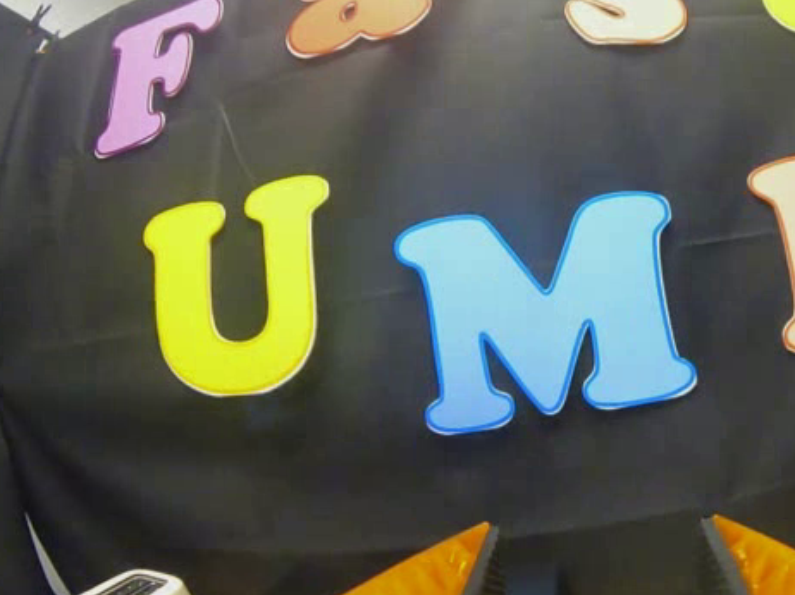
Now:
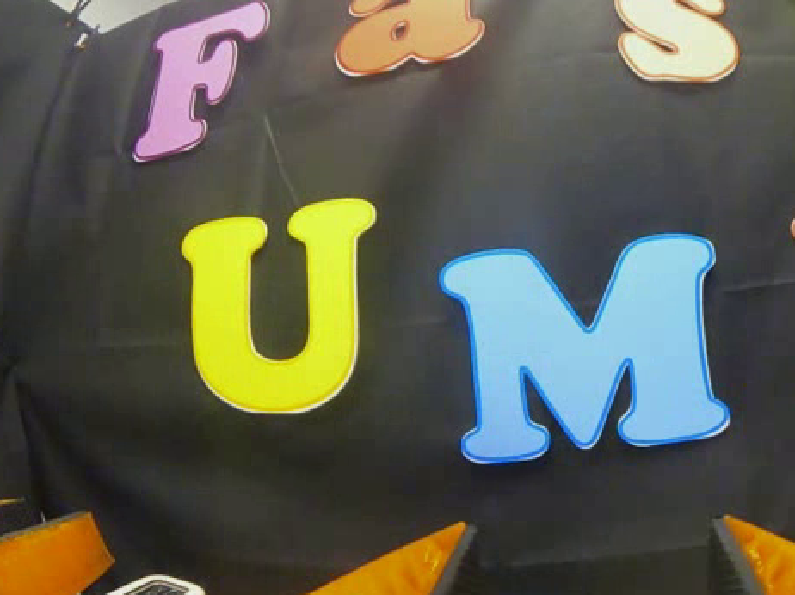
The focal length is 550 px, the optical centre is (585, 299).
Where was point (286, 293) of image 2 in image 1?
[245, 273]
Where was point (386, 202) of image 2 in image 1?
[340, 177]
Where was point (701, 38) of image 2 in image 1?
[648, 2]
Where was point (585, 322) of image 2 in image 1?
[543, 284]
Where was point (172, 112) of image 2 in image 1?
[131, 107]
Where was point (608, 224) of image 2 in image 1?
[561, 186]
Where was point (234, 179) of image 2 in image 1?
[193, 167]
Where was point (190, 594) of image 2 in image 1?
[168, 586]
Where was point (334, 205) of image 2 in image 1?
[289, 183]
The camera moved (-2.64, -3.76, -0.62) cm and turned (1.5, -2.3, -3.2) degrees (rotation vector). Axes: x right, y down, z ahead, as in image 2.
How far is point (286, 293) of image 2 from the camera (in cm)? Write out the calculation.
Match in image 1: (245, 273)
Lens distortion: too large to triangulate
Depth by eye ≈ 69.6 cm
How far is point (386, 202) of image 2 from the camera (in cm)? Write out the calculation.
Match in image 1: (340, 177)
Lens distortion: too large to triangulate
Depth by eye ≈ 71.9 cm
